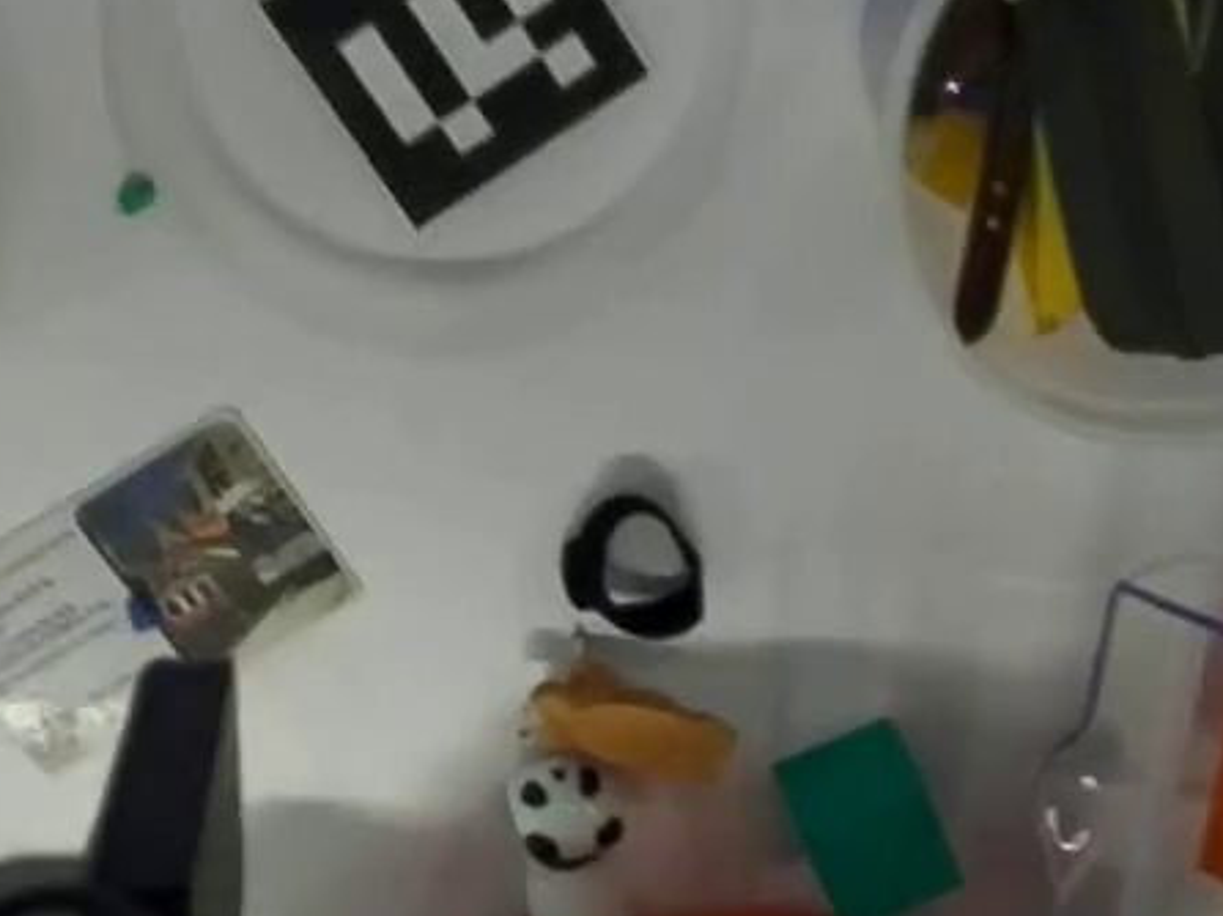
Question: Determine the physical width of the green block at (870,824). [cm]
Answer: 3.1 cm

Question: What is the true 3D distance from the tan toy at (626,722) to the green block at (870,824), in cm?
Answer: 5.7 cm

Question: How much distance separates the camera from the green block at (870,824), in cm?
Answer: 43.7 cm

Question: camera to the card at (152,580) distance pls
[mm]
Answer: 438 mm

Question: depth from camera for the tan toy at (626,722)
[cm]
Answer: 44.0 cm

